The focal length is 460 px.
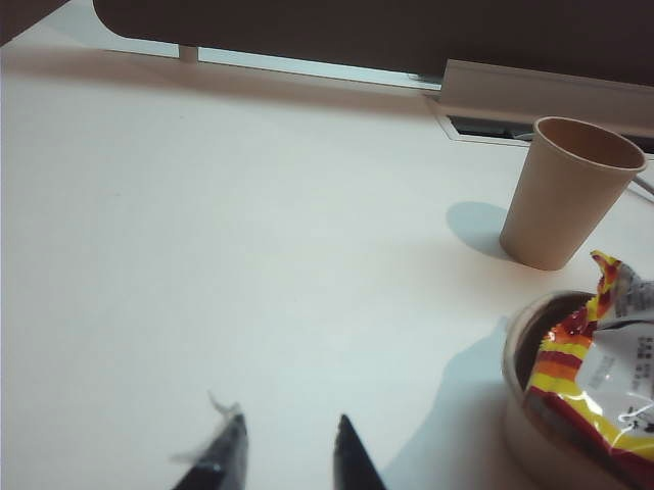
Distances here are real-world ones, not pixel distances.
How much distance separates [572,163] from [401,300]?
0.14m

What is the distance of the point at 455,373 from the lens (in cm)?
26.1

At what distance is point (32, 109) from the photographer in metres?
0.43

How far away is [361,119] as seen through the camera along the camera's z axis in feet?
1.73

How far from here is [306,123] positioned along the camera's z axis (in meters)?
0.50

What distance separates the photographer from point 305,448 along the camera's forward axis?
21.4 cm

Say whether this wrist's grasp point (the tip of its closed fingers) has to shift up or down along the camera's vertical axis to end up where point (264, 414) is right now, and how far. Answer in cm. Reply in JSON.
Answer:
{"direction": "down", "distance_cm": 4.3}

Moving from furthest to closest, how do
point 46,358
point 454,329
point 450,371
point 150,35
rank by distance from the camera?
1. point 150,35
2. point 454,329
3. point 450,371
4. point 46,358

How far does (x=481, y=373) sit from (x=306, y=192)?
0.662 ft

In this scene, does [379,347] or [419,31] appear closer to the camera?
[379,347]

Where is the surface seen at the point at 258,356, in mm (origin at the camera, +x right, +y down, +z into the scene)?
(-42, 60, 250)

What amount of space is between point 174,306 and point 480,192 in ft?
0.97

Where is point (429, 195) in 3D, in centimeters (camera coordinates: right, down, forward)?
(8.4, -4.6, 41.5)

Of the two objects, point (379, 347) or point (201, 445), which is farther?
point (379, 347)

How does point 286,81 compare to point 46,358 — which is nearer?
point 46,358

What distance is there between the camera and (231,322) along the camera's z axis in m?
0.27

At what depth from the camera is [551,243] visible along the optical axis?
336 mm

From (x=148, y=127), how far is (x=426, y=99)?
1.161ft

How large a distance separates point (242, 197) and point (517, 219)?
0.21 metres

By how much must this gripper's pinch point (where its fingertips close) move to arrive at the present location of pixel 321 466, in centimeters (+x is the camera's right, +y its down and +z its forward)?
(0.3, 6.1, 11.4)

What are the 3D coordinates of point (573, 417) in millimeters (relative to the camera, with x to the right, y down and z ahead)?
(73, 52, 143)

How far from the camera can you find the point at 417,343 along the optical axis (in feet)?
0.90

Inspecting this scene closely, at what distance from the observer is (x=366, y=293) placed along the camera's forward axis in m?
0.30

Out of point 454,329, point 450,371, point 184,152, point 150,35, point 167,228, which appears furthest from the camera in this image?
point 150,35

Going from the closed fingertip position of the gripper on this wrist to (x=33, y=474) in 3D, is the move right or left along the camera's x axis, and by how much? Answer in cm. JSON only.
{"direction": "left", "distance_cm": 11.4}

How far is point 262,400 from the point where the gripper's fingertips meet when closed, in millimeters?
143

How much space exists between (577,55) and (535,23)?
0.264 feet
